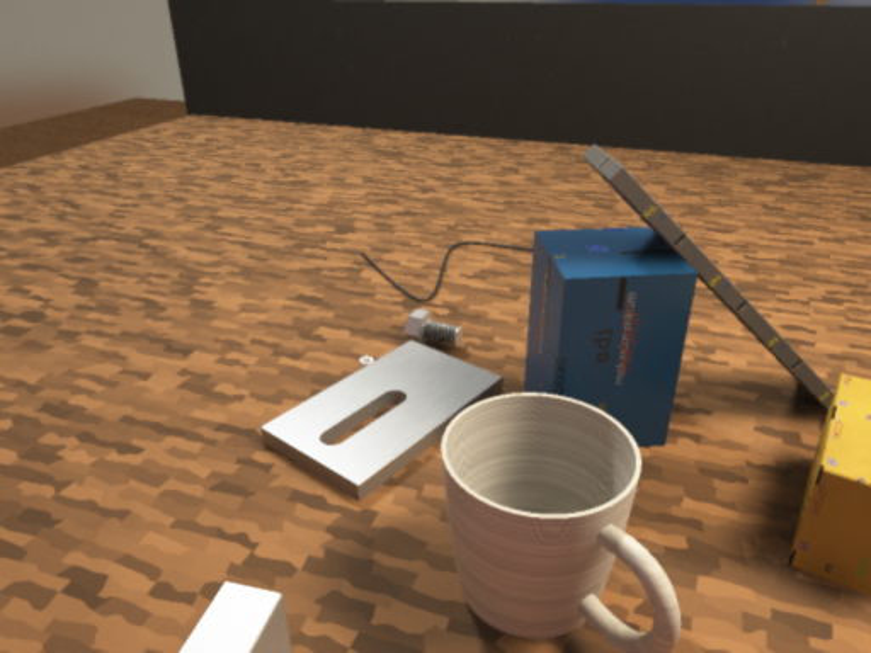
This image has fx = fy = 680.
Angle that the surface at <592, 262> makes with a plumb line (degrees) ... 90°
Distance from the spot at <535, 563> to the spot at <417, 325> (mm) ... 282 mm
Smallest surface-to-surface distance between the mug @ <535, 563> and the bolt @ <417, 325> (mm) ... 185 mm
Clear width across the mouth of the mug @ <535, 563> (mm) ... 84 mm
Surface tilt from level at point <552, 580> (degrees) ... 84°
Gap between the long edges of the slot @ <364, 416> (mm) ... 17 mm
